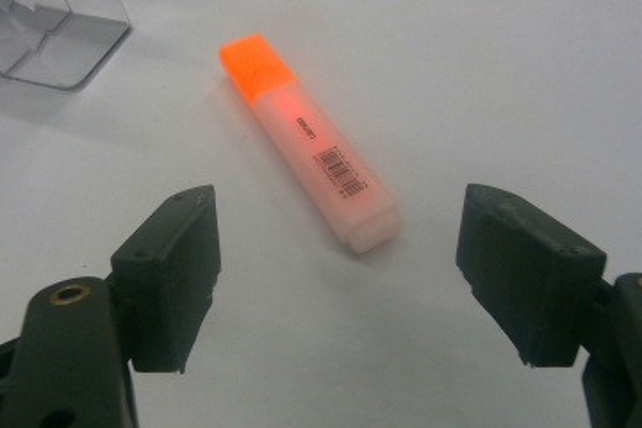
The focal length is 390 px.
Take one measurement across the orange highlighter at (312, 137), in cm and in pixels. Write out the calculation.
True size ≈ 2.4 cm
Edge pixels: (283, 158), (332, 125)
Size in pixels = √((332 - 283)² + (158 - 125)²) = 59 px
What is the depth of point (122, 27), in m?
0.216
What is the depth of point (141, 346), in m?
0.071
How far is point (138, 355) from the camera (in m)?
0.071
